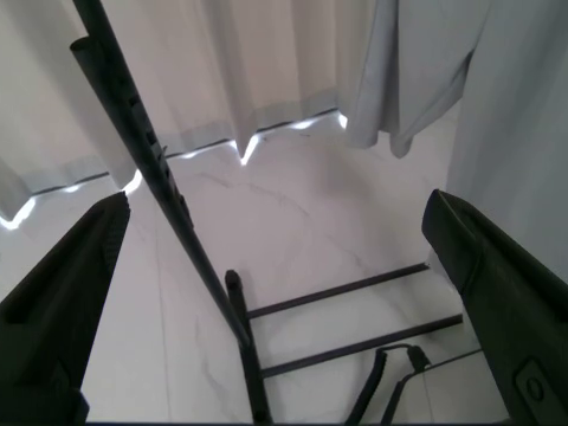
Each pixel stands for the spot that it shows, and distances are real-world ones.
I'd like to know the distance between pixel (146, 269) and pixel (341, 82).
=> Pixel (146, 269) and pixel (341, 82) are 83.6 cm apart.
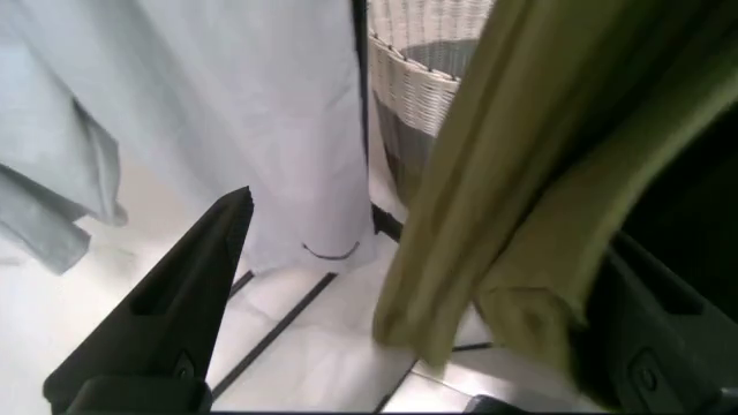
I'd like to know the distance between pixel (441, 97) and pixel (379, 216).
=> Pixel (441, 97) and pixel (379, 216) are 45.5 cm apart.
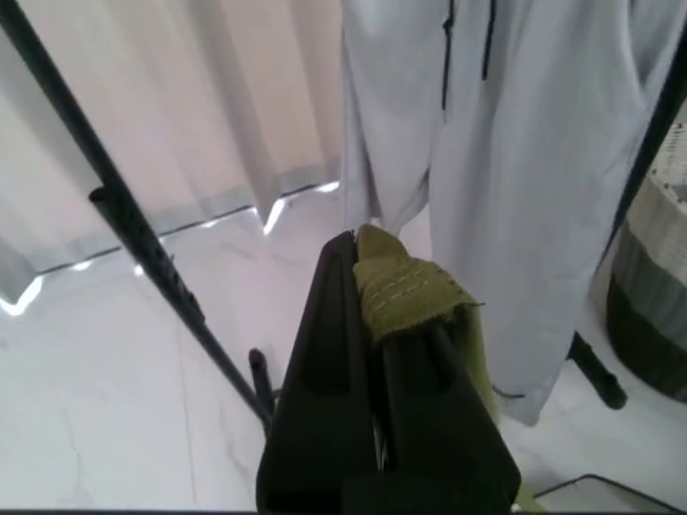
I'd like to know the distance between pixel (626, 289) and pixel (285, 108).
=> Pixel (626, 289) and pixel (285, 108) are 92.5 cm apart.
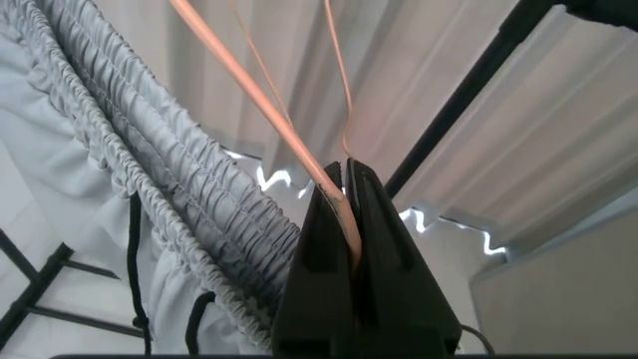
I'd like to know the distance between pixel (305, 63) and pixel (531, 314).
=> Pixel (305, 63) and pixel (531, 314) are 117.4 cm apart.
